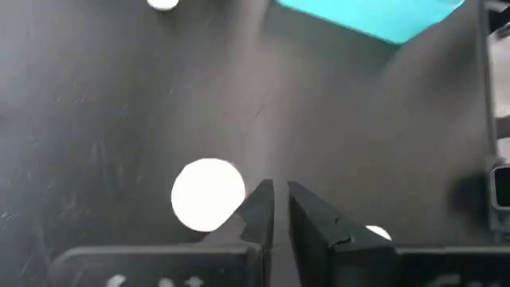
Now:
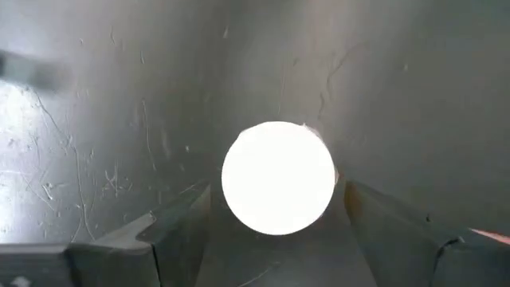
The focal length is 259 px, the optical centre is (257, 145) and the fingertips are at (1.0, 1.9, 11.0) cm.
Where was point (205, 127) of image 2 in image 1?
[154, 161]
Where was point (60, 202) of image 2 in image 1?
[16, 232]
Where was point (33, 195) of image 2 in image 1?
out of view
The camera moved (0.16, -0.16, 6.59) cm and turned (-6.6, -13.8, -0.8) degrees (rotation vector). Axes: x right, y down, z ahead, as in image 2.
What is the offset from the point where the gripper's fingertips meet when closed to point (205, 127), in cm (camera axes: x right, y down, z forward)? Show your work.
In image 1: (154, 161)
Lens distortion: small, but the point shifts too little to triangulate reliably
Depth ≈ 17.8 cm
Right of the camera = (x - centre x) · depth / focal length = (205 - 257) · 17.8 / 259 = -3.6 cm
Down from the camera = (y - centre y) · depth / focal length = (127 - 145) · 17.8 / 259 = -1.2 cm
Offset = (right, down, depth) - fingertips = (-3.6, -1.2, 17.8) - (1.0, 1.9, 11.0) = (-4.6, -3.1, 6.8) cm
If I closed now, would that point be between the fingertips? no
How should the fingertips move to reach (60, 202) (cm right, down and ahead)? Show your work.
In image 1: (16, 232)
Lens distortion: small
Without the rotation = (16, 232) rotated by (6.6, 13.8, 0.8) degrees = (116, 186)
Shift in x = 116 - 60 = 56 px
Pixels from centre = 116 - 257 = -141 px
Depth = (focal length · move right - pixels from centre · move ahead) / shift = (259 · 0.16 - (-141) · 6.59) / 56 = (41.44 - (-929.19)) / 56 = 970.63 / 56 = 17.3 cm
Right of the camera ≈ -13.3 cm
Down from the camera ≈ 3.9 cm
Offset = (right, down, depth) - fingertips = (-13.3, 3.9, 17.3) - (1.0, 1.9, 11.0) = (-14.3, 2.0, 6.3) cm
If I closed now, would that point be between the fingertips? no
